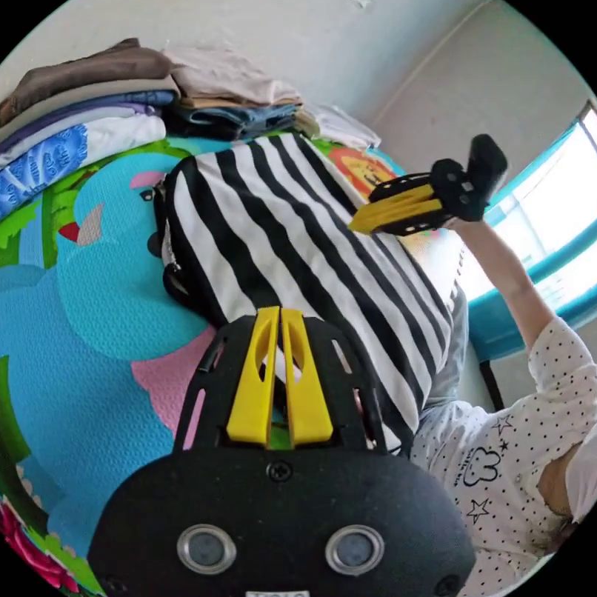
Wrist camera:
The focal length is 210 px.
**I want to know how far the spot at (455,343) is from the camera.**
Estimated at 574 mm.

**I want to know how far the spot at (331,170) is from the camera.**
Estimated at 422 mm.

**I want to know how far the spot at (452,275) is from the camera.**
Estimated at 559 mm.

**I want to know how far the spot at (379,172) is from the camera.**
Estimated at 683 mm.

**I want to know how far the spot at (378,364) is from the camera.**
Estimated at 281 mm.

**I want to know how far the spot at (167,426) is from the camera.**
Estimated at 149 mm.

